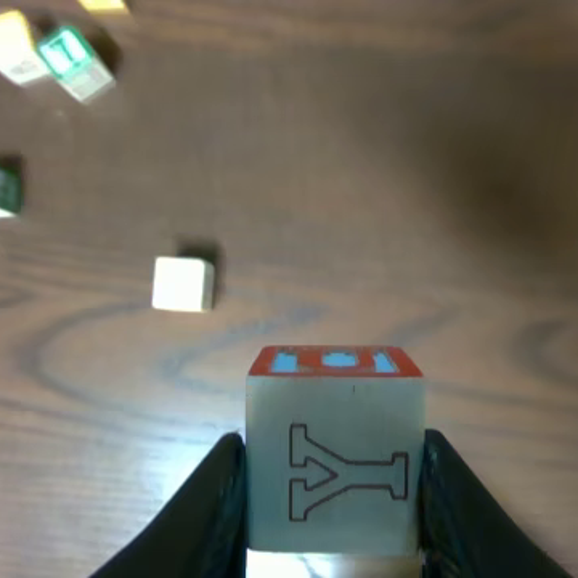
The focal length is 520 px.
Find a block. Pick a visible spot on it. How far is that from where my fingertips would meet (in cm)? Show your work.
Where the fingertips would meet: at (323, 478), depth ≈ 9.5 cm
Block: at (334, 395), depth ≈ 8.6 cm
Ahead = object depth - fingertip depth = 8.6 - 9.5 = -0.9 cm
Right of the fingertips ≈ 0.2 cm
Down from the fingertips ≈ -1.7 cm
Total distance = √(ahead² + right² + down²) = √((-0.9)² + 0.2² + (-1.7)²) = 1.9 cm
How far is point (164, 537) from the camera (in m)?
0.060
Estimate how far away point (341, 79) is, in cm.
35.7
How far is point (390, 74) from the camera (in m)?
0.357
